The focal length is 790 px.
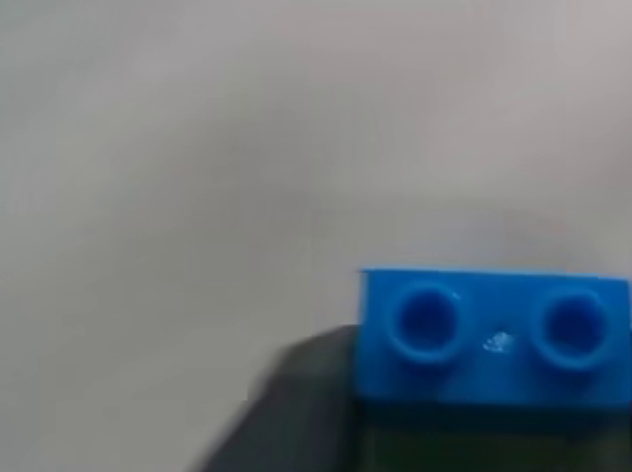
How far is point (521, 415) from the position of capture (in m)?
0.09

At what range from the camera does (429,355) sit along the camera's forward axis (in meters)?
0.09

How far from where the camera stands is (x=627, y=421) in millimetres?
92

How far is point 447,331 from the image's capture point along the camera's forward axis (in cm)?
8.9

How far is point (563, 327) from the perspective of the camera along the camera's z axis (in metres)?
0.09

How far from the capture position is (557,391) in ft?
0.28

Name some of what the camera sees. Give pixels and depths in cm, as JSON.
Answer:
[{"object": "small blue block", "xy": [493, 351], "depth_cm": 8.9}]

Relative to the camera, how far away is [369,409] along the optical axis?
0.10 meters

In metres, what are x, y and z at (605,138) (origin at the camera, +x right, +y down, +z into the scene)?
(0.044, -0.015, 0.117)

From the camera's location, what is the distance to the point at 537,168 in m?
0.12
